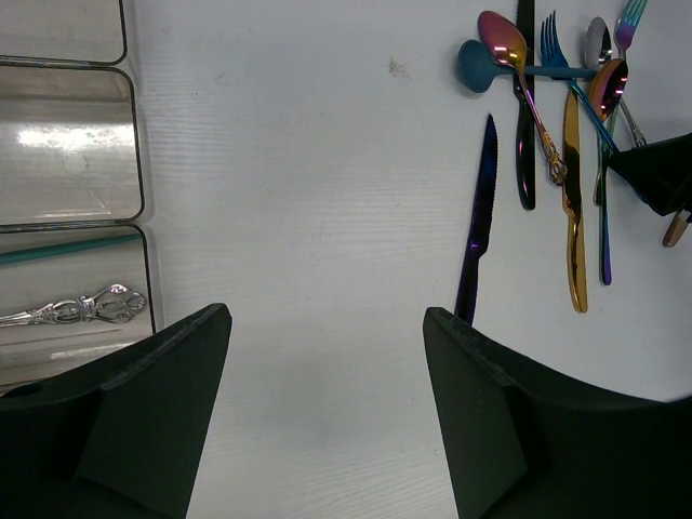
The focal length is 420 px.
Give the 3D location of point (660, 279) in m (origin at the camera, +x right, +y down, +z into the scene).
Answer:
(0.333, 0.014, 0.437)

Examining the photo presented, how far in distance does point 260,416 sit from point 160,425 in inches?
8.89

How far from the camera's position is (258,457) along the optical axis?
0.310m

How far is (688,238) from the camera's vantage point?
1.468ft

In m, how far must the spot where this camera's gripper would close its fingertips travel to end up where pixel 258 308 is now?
0.162

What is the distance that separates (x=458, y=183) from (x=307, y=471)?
0.259m

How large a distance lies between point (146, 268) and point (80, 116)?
10.1 cm

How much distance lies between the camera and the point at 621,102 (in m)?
0.400

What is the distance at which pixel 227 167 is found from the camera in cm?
28.8

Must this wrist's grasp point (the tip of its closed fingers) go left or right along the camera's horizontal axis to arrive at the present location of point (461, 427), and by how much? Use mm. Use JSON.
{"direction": "right", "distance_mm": 35}

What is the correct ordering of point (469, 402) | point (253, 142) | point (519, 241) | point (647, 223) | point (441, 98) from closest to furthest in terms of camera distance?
1. point (469, 402)
2. point (253, 142)
3. point (441, 98)
4. point (519, 241)
5. point (647, 223)

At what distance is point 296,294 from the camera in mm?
310

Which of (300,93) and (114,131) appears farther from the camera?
(300,93)

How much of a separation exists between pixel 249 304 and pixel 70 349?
11.4 cm

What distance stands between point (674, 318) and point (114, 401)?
54.6 cm

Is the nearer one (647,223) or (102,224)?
(102,224)

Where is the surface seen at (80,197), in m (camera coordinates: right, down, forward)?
(-0.161, -0.043, 0.258)

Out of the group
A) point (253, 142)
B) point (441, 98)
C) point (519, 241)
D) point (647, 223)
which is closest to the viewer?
point (253, 142)

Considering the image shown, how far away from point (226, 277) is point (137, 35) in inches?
6.46

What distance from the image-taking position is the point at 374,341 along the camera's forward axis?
334 mm

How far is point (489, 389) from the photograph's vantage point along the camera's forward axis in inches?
3.32

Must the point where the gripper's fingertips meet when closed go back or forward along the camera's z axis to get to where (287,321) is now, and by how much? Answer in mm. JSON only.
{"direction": "forward", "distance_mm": 160}

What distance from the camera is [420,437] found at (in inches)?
13.94

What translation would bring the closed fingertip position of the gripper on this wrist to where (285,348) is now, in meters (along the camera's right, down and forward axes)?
(-0.035, 0.044, 0.161)

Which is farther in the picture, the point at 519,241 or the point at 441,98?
the point at 519,241

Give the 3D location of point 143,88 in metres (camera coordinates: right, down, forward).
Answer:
(-0.127, -0.114, 0.267)

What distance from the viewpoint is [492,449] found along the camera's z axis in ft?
0.273
